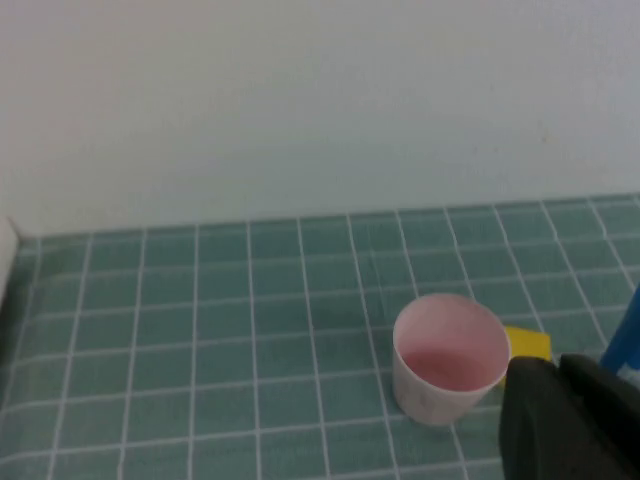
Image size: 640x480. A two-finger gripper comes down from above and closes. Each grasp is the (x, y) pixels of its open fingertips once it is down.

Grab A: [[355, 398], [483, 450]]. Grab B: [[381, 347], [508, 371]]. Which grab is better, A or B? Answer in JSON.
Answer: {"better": "B", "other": "slips"}

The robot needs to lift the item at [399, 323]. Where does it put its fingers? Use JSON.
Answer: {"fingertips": [[383, 339], [505, 386]]}

